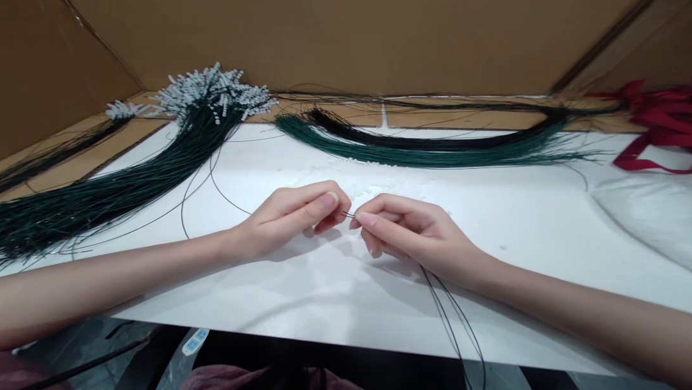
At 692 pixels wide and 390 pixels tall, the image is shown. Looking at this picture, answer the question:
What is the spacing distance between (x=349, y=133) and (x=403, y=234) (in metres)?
0.280

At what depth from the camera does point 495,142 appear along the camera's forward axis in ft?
1.150

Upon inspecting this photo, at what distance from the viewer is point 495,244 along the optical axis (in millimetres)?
218

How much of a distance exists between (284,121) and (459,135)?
308 millimetres

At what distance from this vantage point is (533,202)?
0.262 metres

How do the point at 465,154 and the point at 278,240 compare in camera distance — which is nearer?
the point at 278,240

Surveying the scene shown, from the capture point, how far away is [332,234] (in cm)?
21.6

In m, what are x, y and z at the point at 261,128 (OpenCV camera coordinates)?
(-0.161, -0.165, 0.380)

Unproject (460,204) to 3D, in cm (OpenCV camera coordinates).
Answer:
(13.5, 1.6, 25.5)

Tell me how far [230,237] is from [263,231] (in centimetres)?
4.1

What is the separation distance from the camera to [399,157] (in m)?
0.312

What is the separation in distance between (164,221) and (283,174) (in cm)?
16.4

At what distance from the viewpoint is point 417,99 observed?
0.469 metres

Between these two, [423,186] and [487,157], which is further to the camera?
[487,157]

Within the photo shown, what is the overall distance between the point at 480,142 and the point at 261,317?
1.378ft

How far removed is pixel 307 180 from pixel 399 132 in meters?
0.209

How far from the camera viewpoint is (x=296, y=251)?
0.199 metres

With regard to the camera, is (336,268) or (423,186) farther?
(423,186)

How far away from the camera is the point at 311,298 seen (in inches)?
6.52

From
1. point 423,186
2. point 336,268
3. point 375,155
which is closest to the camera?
point 336,268

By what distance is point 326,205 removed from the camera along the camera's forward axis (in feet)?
0.481

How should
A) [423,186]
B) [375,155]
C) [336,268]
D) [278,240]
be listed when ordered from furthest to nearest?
[375,155]
[423,186]
[336,268]
[278,240]

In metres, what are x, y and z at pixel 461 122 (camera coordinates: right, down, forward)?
(0.204, -0.172, 0.399)
